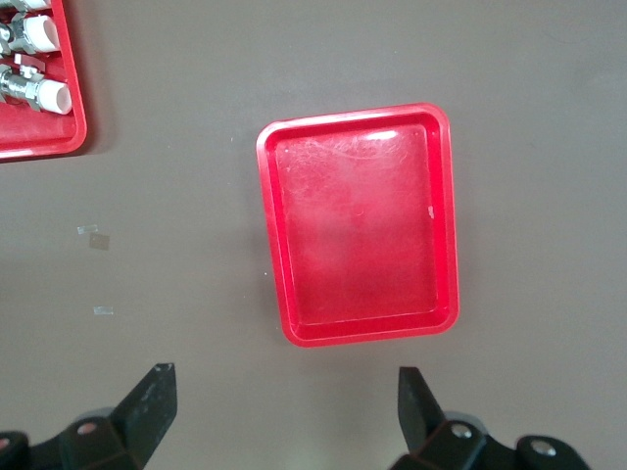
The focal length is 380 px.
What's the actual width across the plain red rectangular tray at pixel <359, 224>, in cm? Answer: 26 centimeters
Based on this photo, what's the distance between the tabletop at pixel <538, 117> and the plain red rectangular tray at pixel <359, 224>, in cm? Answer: 29 centimeters
